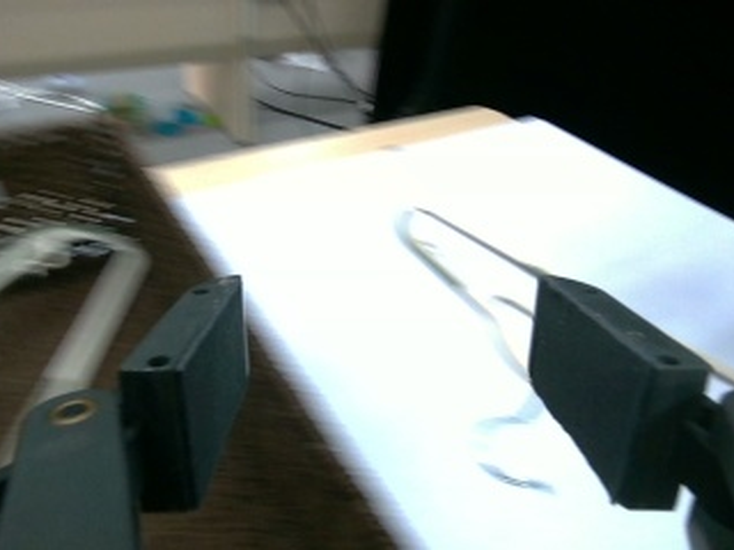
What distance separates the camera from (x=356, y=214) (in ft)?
1.694

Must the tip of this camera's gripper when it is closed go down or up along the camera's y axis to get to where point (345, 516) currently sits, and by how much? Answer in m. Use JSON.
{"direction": "down", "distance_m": 0.087}

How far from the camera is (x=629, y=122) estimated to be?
113.1cm

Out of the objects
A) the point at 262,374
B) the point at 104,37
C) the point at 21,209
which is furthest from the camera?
the point at 104,37

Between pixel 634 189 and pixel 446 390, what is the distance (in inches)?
15.61

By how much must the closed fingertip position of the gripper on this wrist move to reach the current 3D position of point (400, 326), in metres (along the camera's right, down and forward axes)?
(0.020, 0.033, 0.282)

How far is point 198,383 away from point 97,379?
291 mm

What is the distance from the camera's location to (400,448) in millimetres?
315

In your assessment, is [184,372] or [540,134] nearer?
[184,372]

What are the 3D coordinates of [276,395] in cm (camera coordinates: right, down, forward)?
(-4.0, 5.3, 21.7)

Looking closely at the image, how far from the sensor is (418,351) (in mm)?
378

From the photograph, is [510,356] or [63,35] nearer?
[510,356]

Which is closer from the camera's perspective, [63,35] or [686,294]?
[686,294]

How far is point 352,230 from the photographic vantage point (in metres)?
0.493

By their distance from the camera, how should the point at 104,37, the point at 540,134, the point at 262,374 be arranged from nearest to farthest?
the point at 262,374 → the point at 540,134 → the point at 104,37

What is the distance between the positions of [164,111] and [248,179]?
1.588 metres

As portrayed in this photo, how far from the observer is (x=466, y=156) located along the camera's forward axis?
63.1 centimetres

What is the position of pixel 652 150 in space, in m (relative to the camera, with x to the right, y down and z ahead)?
(0.626, -0.275, 1.107)

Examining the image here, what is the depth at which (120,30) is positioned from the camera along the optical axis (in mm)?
1469

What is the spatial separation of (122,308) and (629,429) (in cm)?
35.8

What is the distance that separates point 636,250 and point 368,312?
0.284 meters

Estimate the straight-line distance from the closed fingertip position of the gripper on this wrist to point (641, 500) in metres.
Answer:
0.058

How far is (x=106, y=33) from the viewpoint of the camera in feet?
4.758

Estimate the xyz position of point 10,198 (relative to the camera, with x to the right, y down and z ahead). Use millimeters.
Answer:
(-239, -51, 323)

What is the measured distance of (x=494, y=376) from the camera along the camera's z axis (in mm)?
362

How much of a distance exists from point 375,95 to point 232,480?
5.316ft

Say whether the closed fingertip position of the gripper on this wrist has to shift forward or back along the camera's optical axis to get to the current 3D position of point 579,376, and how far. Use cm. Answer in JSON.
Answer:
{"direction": "back", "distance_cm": 2.6}
